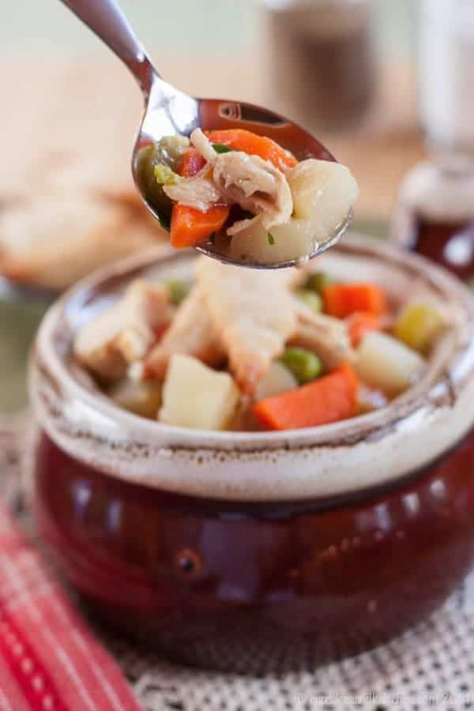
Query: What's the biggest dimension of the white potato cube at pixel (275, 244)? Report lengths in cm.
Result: 1.9 cm
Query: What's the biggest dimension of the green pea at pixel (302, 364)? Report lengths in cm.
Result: 1.1 cm
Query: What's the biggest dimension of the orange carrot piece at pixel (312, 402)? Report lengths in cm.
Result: 2.6 cm
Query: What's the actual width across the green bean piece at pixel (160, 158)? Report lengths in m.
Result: 0.009 m
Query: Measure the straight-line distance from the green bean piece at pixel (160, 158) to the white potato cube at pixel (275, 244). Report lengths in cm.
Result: 3.4 cm
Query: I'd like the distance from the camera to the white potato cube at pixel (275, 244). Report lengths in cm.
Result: 36.1 cm
